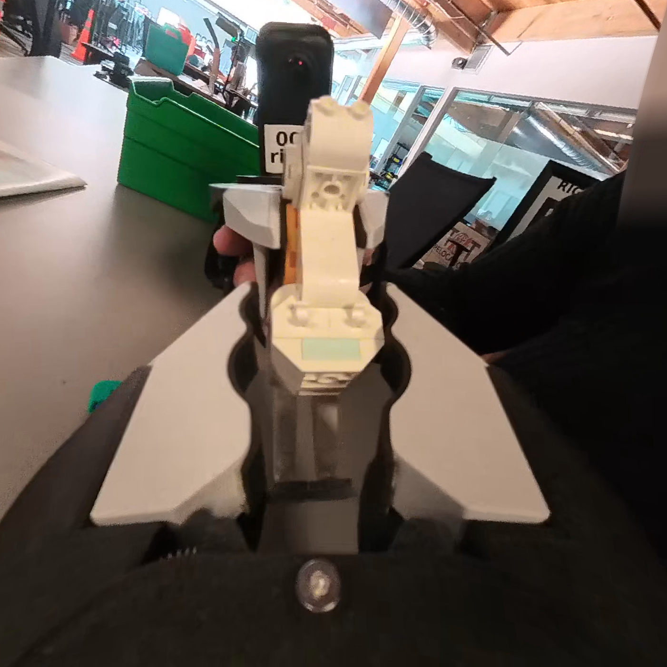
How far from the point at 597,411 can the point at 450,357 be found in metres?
0.185

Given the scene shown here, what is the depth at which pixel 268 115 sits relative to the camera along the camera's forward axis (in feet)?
0.754

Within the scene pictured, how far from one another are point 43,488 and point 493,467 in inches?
3.11

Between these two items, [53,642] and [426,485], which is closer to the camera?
[53,642]

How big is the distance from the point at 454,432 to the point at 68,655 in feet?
0.217

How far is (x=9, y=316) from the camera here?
0.193 m

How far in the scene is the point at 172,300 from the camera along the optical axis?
0.276m

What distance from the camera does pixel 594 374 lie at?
0.243 metres

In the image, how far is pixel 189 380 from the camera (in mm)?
88

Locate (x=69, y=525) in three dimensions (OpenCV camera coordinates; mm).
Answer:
(-42, 30, 60)

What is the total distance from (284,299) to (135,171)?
0.375m

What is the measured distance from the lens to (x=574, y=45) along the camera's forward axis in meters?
3.963

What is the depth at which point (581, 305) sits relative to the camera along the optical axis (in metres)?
0.292

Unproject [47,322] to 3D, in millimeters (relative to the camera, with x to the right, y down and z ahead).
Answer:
(-153, -6, 201)

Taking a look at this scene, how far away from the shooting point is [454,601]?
0.164ft

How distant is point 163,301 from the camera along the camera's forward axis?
27.1cm

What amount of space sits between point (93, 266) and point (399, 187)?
1.062 m

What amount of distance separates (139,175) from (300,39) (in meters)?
0.267

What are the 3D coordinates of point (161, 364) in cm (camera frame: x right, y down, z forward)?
(-4.2, 0.7, 9.2)
